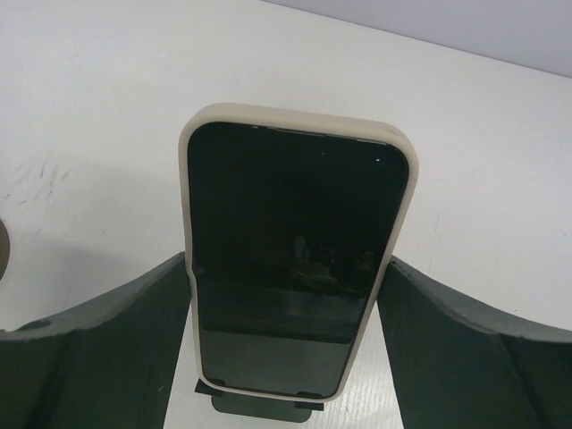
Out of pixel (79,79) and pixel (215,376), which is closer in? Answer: pixel (215,376)
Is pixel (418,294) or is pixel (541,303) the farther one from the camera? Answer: pixel (541,303)
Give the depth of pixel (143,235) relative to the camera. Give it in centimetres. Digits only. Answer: 27.7
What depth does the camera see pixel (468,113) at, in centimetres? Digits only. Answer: 31.8
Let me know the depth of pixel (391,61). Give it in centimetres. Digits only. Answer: 33.0
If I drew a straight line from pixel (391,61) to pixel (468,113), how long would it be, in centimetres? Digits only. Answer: 8.7
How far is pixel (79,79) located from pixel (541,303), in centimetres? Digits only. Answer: 43.8
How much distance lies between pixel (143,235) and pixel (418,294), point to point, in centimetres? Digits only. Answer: 23.3
